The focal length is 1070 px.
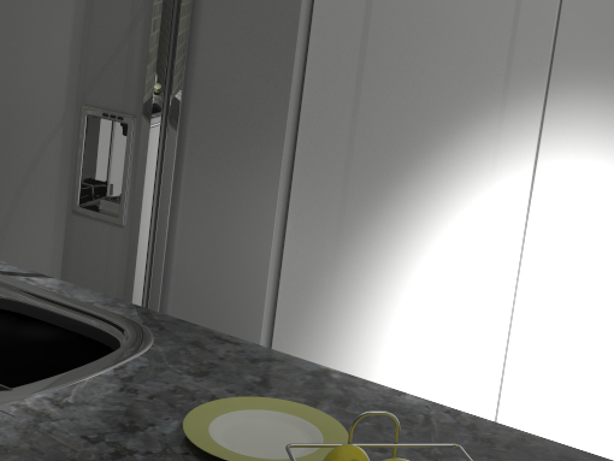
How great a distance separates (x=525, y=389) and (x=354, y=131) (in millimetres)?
778

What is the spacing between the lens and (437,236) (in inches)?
106

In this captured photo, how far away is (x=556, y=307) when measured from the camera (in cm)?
255

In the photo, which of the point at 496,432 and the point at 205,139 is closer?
the point at 496,432

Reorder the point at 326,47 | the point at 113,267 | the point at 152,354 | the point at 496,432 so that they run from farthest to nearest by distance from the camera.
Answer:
the point at 113,267, the point at 326,47, the point at 152,354, the point at 496,432

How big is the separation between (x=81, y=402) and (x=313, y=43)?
60.7 inches

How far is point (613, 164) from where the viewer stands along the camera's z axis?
2428 mm

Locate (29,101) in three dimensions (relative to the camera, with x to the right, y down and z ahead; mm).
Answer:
(-866, -404, 3365)

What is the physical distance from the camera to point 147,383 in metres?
1.57

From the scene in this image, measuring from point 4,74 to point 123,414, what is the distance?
7.23 ft

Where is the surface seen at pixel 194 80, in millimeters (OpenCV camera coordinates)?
(-314, -420, 2972)

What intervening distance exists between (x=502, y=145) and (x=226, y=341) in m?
1.06

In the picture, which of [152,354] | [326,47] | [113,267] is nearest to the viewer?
[152,354]

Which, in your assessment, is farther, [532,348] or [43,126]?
[43,126]

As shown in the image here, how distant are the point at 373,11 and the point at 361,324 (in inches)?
32.3

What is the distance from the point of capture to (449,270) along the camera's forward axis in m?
2.69

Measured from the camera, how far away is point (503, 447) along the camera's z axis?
4.89 feet

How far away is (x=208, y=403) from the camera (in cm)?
148

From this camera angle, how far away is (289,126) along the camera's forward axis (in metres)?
2.85

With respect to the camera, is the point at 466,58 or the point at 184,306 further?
the point at 184,306

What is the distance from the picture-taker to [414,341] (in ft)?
9.07

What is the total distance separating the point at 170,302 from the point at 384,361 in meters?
0.68

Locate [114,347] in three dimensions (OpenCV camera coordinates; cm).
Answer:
(-31, 19, 178)
